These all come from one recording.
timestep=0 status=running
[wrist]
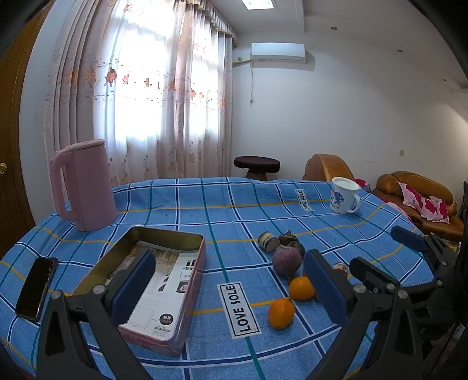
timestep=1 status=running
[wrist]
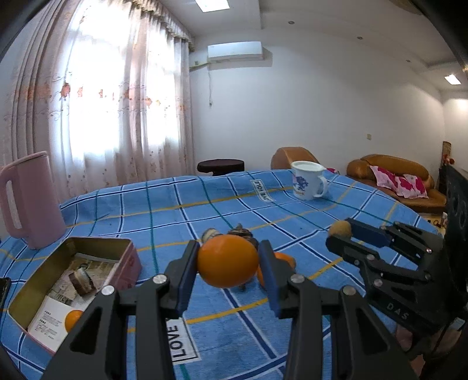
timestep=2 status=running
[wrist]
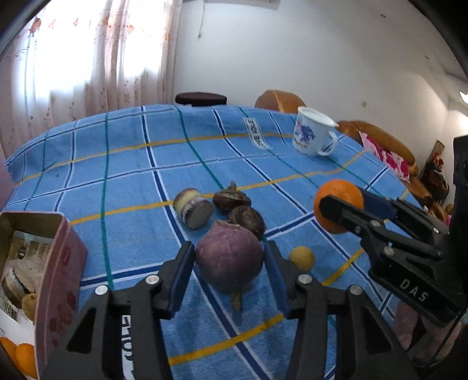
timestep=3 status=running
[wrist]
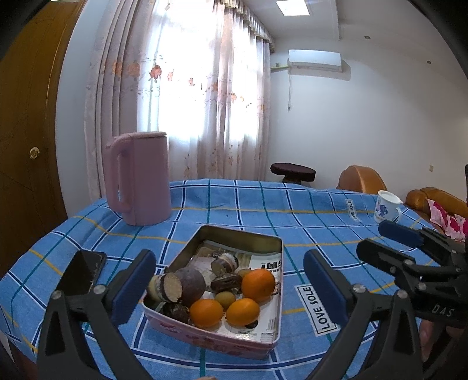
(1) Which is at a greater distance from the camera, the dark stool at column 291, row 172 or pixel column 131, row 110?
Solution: dark stool at column 291, row 172
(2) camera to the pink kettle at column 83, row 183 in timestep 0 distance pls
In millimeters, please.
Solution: 315
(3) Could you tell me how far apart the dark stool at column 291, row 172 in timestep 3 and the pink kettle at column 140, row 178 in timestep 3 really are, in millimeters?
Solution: 2015
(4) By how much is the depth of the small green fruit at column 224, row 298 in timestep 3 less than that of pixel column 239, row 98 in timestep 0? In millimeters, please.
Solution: 2227
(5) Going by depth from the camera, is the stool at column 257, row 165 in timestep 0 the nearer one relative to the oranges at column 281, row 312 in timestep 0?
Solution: no
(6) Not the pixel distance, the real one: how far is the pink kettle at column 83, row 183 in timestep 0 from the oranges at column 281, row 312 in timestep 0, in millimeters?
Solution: 461
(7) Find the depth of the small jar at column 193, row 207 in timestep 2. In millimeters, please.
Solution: 166
